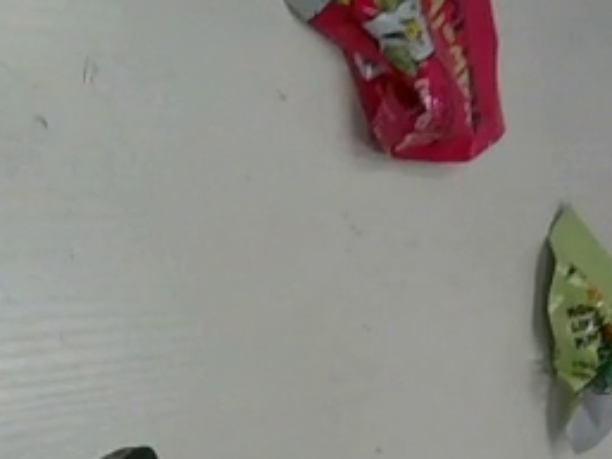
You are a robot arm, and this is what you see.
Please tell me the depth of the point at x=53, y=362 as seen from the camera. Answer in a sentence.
From the viewpoint of this photo, the point at x=53, y=362 is 26.8 centimetres away.
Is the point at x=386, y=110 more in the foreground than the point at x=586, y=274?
yes
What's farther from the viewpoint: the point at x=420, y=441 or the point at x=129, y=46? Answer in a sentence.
For the point at x=420, y=441 versus the point at x=129, y=46, the deeper object is the point at x=420, y=441.
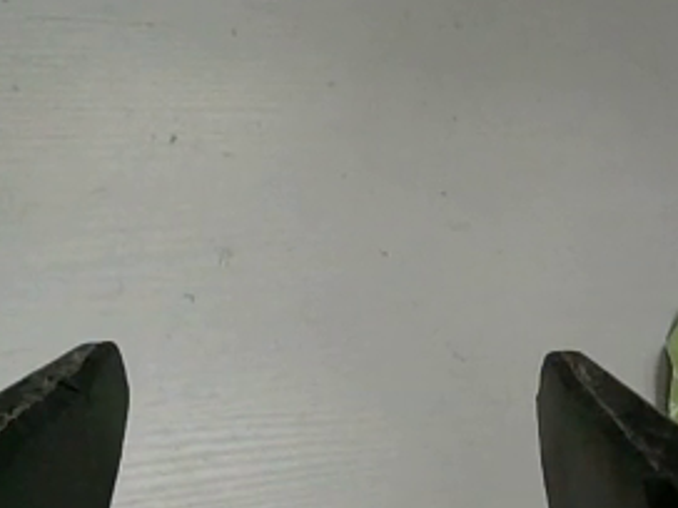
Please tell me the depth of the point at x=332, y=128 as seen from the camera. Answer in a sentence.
From the viewpoint of this photo, the point at x=332, y=128 is 37.4 centimetres away.
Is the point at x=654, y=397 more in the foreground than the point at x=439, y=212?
no
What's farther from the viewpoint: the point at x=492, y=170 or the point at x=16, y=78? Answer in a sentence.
For the point at x=492, y=170 versus the point at x=16, y=78, the deeper object is the point at x=492, y=170.
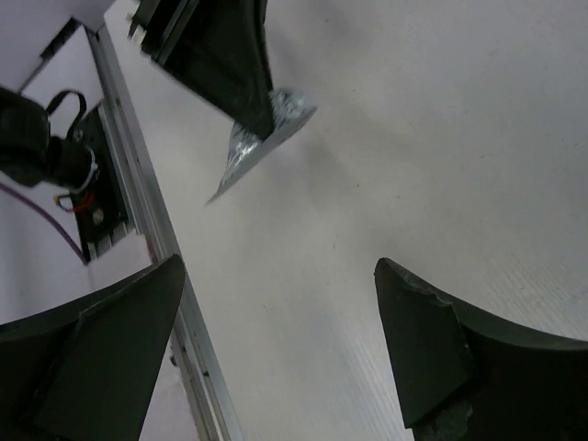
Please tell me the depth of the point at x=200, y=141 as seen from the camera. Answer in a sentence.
From the viewpoint of this photo, the point at x=200, y=141 is 42.2 centimetres away.
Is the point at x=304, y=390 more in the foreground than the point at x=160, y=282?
no
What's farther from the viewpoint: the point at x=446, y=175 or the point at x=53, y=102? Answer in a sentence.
For the point at x=446, y=175 versus the point at x=53, y=102, the deeper object is the point at x=53, y=102.
